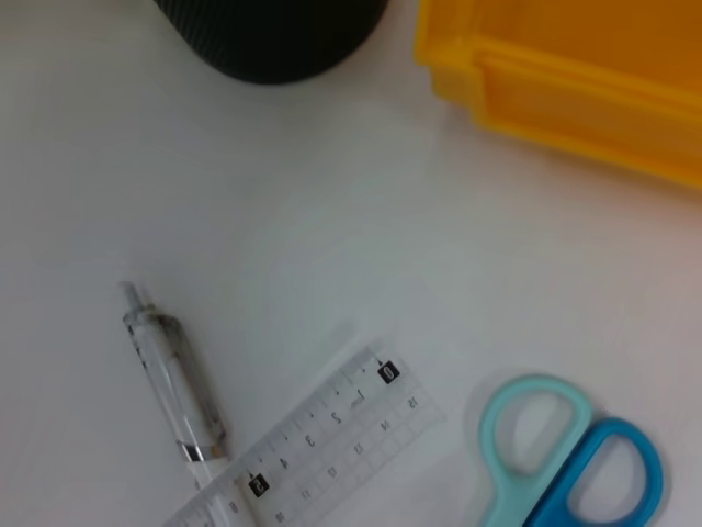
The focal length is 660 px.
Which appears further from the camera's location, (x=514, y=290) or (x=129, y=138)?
(x=129, y=138)

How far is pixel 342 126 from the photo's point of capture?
22.1 centimetres

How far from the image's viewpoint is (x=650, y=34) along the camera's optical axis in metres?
0.209

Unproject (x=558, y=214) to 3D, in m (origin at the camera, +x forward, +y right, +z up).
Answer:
(0.204, 0.061, 0.015)

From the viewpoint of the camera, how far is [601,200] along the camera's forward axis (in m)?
0.203

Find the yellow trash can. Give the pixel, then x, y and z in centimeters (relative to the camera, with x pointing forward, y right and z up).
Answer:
(570, 77), at (15.2, 4.8, 4.3)

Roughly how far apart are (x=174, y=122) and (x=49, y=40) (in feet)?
0.203

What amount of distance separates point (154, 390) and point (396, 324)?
79mm

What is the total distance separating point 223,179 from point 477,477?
0.124 meters

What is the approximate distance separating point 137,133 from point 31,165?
0.131 feet

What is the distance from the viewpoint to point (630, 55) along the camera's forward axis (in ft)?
0.688

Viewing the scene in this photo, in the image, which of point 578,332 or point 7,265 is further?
point 7,265

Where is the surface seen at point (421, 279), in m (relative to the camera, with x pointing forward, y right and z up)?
(0.206, 0.020, -0.004)

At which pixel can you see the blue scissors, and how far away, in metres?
[559, 462], 0.186 metres

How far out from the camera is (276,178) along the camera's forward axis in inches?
8.67

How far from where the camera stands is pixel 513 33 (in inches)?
8.54

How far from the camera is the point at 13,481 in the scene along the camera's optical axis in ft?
0.700

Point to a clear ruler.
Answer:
(319,450)

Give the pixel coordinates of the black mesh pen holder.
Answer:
(275, 33)

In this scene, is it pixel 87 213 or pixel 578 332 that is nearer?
pixel 578 332

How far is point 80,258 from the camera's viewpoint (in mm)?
225
